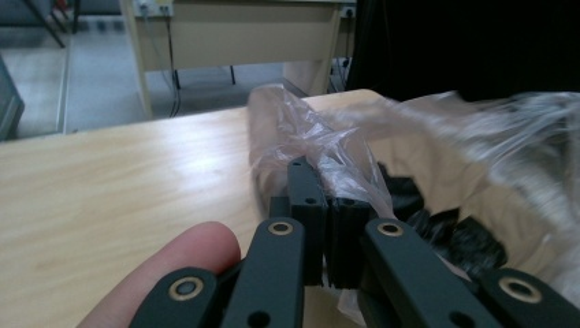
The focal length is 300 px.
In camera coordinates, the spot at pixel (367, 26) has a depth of 137.4 centimetres.
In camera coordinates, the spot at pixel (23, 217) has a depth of 31.5 centimetres.
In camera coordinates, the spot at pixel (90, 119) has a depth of 166.4 centimetres.
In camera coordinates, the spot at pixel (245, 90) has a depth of 221.3 centimetres.
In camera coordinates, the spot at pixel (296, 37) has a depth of 174.9 centimetres.
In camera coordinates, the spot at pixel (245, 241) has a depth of 32.1 centimetres.
